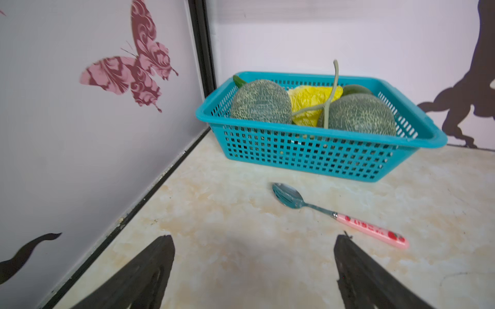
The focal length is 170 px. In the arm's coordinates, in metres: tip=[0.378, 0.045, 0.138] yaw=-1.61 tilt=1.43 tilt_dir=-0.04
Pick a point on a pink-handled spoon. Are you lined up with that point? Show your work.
Pink-handled spoon: pixel (287, 194)
Spot straight below the gripper: below the image
Offset right in the image ≈ 0.056 m
Offset up in the image ≈ 0.123 m
Image right, in the arm's axes = (cos(yaw), sin(yaw)) = (cos(-1.61), sin(-1.61)) = (-0.039, -0.999)
Image up, in the arm's axes = (-sin(yaw), cos(yaw)) = (0.999, -0.039)
Move = offset right · image right + offset up · image up = 0.056 · (-0.039, -0.999) + 0.123 · (0.999, -0.039) = (0.121, -0.061) m
Target = tip + move = (0.378, 0.045) + (0.121, -0.061) = (0.499, -0.016) m
Distance to move = √(0.121² + (-0.061)²) = 0.136 m
Lined up (within 0.02 m)? 0.136 ≥ 0.02, so no
